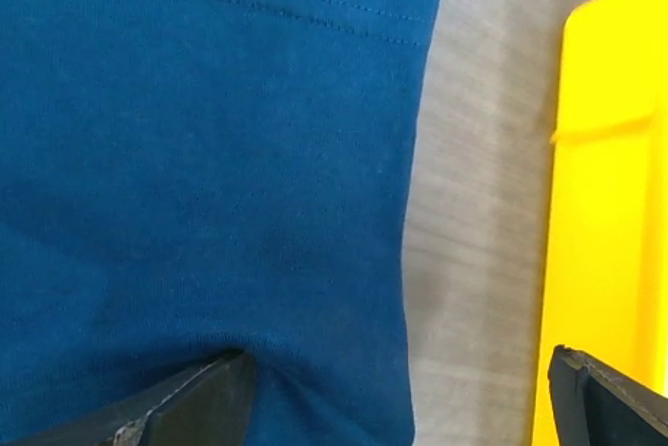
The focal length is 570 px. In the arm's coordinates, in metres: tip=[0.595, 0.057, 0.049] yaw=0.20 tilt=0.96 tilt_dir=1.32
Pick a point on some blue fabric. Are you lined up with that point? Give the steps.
Blue fabric: pixel (180, 121)
Spot straight below the gripper: (369, 354)
Gap right in the picture ≈ -0.051 m
Gap up in the picture ≈ 0.060 m
Picture right, in the arm's axes = (cos(yaw), sin(yaw)) = (cos(0.20), sin(0.20)) = (0.980, 0.199)
Picture up, in the arm's axes = (-sin(yaw), cos(yaw)) = (-0.199, 0.980)
Move = gap right × picture right + gap up × picture up = -0.051 × (0.980, 0.199) + 0.060 × (-0.199, 0.980) = (-0.062, 0.049) m
New position = tip + move = (0.595, 0.057) + (-0.062, 0.049) = (0.533, 0.106) m
Distance to move = √((-0.062)² + 0.049²) = 0.079 m
Lined up (within 0.02 m)? 0.079 ≥ 0.02, so no
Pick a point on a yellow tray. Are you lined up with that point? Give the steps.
Yellow tray: pixel (648, 189)
Spot straight below the gripper: (369, 354)
Gap right in the picture ≈ 0.064 m
Gap up in the picture ≈ 0.047 m
Picture right, in the arm's axes = (cos(yaw), sin(yaw)) = (cos(0.20), sin(0.20)) = (0.980, 0.199)
Picture up, in the arm's axes = (-sin(yaw), cos(yaw)) = (-0.199, 0.980)
Move = gap right × picture right + gap up × picture up = 0.064 × (0.980, 0.199) + 0.047 × (-0.199, 0.980) = (0.053, 0.059) m
New position = tip + move = (0.595, 0.057) + (0.053, 0.059) = (0.648, 0.116) m
Distance to move = √(0.053² + 0.059²) = 0.079 m
Lined up (within 0.02 m)? 0.079 ≥ 0.02, so no
